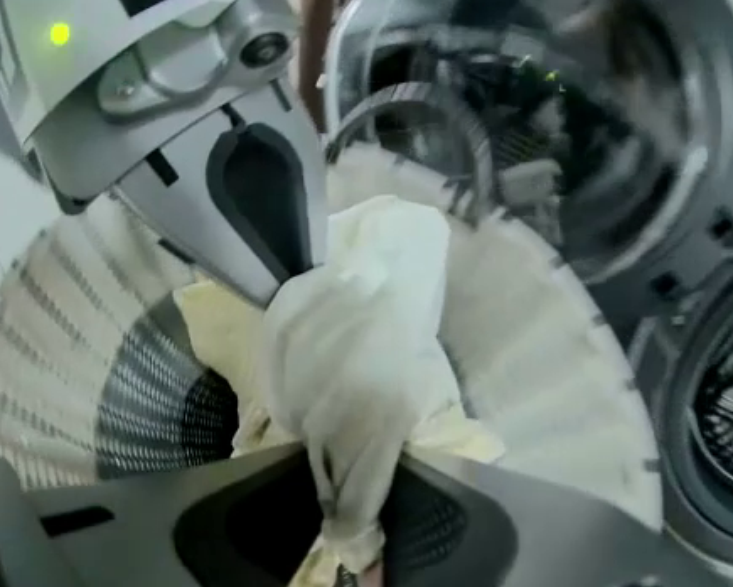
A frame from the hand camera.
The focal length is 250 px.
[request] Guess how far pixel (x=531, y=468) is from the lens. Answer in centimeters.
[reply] 13.6
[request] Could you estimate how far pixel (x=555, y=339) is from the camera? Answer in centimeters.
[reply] 13.8
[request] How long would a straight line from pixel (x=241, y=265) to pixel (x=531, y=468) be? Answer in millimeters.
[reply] 217
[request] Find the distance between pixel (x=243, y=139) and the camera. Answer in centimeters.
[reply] 9.3
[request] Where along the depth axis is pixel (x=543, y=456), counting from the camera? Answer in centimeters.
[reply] 12.9
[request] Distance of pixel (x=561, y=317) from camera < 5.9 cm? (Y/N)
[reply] N
